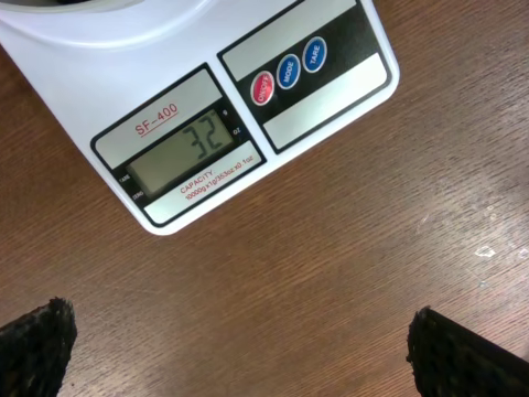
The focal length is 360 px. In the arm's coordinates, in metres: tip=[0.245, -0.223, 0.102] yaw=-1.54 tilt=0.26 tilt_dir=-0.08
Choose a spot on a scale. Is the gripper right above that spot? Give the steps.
Scale: at (193, 88)
Going straight down, the gripper lands at: (241, 218)
Gap right in the picture: about -0.023 m
Gap up in the picture: about 0.069 m
Picture right, in the arm's axes = (cos(yaw), sin(yaw)) = (cos(-1.54), sin(-1.54)) = (0.031, -1.000)
Picture up, in the arm's axes = (-sin(yaw), cos(yaw)) = (1.000, 0.031)
Move = gap right * picture right + gap up * picture up = -0.023 * (0.031, -1.000) + 0.069 * (1.000, 0.031) = (0.068, 0.025) m
New position = tip + move = (0.245, -0.223) + (0.068, 0.025) = (0.313, -0.198) m
Length of the move = sqrt(0.068^2 + 0.025^2) = 0.072 m
Lined up (within 0.02 m)? 0.072 >= 0.02, so no
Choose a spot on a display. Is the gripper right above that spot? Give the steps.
Display: at (202, 139)
Going straight down, the gripper lands at: (241, 218)
Gap right in the picture: about -0.020 m
Gap up in the picture: about 0.046 m
Picture right, in the arm's axes = (cos(yaw), sin(yaw)) = (cos(-1.54), sin(-1.54)) = (0.031, -1.000)
Picture up, in the arm's axes = (-sin(yaw), cos(yaw)) = (1.000, 0.031)
Move = gap right * picture right + gap up * picture up = -0.020 * (0.031, -1.000) + 0.046 * (1.000, 0.031) = (0.045, 0.021) m
New position = tip + move = (0.245, -0.223) + (0.045, 0.021) = (0.290, -0.202) m
Length of the move = sqrt(0.045^2 + 0.021^2) = 0.050 m
Lined up (within 0.02 m)? 0.050 >= 0.02, so no
